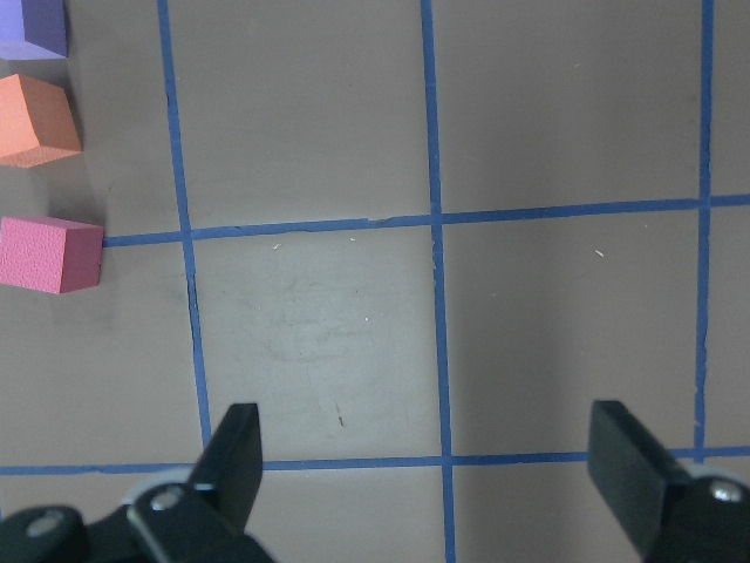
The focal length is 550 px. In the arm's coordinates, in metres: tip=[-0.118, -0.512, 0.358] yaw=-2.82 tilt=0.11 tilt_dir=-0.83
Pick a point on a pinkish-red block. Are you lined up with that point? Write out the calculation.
Pinkish-red block: at (50, 255)
Where the gripper would land: (423, 280)
Offset right in the picture ≈ -0.324 m
Offset up in the picture ≈ 0.031 m
Picture right, in the arm's axes = (cos(yaw), sin(yaw)) = (cos(-2.82), sin(-2.82)) = (-0.949, -0.316)
Picture up, in the arm's axes = (-sin(yaw), cos(yaw)) = (0.316, -0.949)
Move = offset right × picture right + offset up × picture up = -0.324 × (-0.949, -0.316) + 0.031 × (0.316, -0.949) = (0.317, 0.073) m
Target = tip + move = (-0.118, -0.512) + (0.317, 0.073) = (0.199, -0.439) m
Length of the move = √(0.317² + 0.073²) = 0.325 m
Lined up (within 0.02 m)? 0.325 ≥ 0.02, so no
